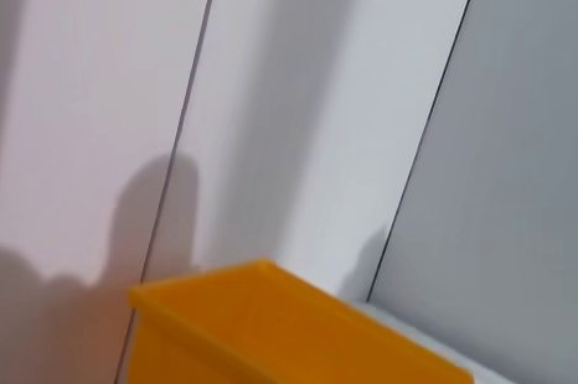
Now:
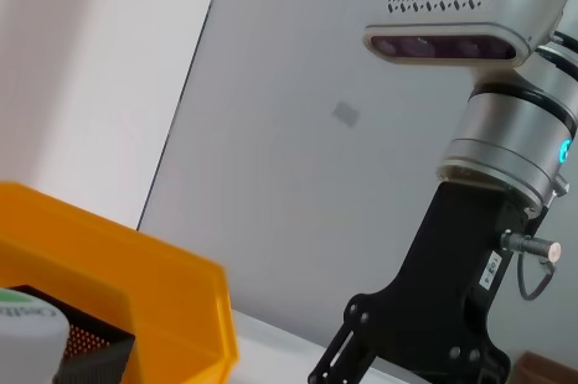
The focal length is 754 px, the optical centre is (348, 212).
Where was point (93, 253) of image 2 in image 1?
[341, 346]
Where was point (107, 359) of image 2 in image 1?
out of view
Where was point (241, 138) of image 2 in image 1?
[489, 174]
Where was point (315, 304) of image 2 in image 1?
[569, 359]
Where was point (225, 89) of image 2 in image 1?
[472, 122]
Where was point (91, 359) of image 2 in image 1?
out of view
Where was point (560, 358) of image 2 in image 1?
out of view
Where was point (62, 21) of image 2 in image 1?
[312, 85]
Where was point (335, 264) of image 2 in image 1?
out of view
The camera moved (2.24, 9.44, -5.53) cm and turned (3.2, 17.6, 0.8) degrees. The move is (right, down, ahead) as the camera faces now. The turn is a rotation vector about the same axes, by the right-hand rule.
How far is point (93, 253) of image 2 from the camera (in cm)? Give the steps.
Same point in image 1: (341, 346)
Lens distortion: small
With the camera's turn undone = (341, 346) rotated by (-3.2, -17.6, -0.8) degrees = (102, 400)
Shift in y = 400 − 253 = 147 px
Pixels from centre = 400 − 212 = 188 px
Depth = (focal length × move down − pixels from centre × move ahead) ÷ shift = (754 × 9.44 − 188 × (-5.53)) ÷ 147 = (7117.76 − (-1039.64)) ÷ 147 = 8157.4 ÷ 147 = 55.5 cm
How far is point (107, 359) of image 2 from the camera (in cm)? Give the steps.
Same point in image 1: out of view, so can't triangulate
Depth ≈ 36.4 cm
